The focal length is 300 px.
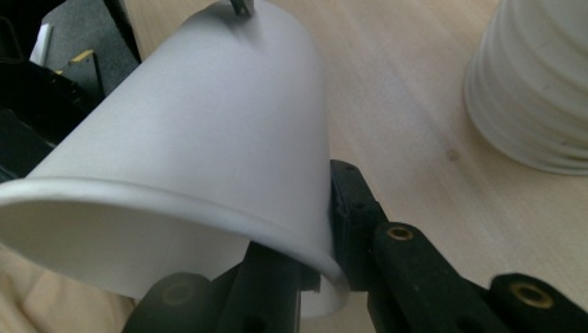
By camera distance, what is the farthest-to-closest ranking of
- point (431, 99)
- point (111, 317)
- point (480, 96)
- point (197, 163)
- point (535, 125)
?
point (111, 317)
point (431, 99)
point (480, 96)
point (535, 125)
point (197, 163)

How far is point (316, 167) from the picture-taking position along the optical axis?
0.09 metres

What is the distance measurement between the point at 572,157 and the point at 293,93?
120 millimetres

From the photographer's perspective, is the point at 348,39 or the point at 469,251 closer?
the point at 469,251

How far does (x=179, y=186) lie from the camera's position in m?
0.06

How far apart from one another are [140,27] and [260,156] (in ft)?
0.81

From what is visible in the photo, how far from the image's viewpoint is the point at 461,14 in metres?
0.17

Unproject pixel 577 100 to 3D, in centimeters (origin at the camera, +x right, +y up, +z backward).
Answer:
(9.1, 2.1, -9.6)

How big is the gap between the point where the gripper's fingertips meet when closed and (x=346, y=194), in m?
0.03

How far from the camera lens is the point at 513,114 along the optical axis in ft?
0.40

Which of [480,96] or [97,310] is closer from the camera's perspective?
[480,96]

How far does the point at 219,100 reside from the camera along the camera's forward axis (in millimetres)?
76

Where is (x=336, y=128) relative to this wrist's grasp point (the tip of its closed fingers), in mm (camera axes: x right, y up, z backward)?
(16, 29, -64)

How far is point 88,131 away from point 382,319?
0.08 meters

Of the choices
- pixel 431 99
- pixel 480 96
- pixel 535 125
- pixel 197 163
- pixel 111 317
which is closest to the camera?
pixel 197 163

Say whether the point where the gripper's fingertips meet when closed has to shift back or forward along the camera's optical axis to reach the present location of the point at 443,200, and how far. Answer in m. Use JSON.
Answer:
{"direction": "forward", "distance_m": 0.037}

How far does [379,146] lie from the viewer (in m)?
0.17

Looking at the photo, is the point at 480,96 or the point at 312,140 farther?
the point at 480,96

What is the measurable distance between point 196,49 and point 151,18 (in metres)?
0.21

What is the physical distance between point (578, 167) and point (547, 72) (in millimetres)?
60

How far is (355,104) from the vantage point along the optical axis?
177mm

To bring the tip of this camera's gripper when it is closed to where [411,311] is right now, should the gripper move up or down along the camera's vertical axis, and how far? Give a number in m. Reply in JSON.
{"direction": "down", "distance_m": 0.020}

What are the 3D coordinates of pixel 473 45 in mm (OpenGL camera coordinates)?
(100, 67, -166)

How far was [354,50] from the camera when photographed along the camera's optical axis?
18.6 centimetres

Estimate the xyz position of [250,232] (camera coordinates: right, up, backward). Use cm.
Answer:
(-0.9, -1.3, -6.1)

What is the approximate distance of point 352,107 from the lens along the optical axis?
0.18 meters

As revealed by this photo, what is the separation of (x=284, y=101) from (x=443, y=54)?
12.7 centimetres
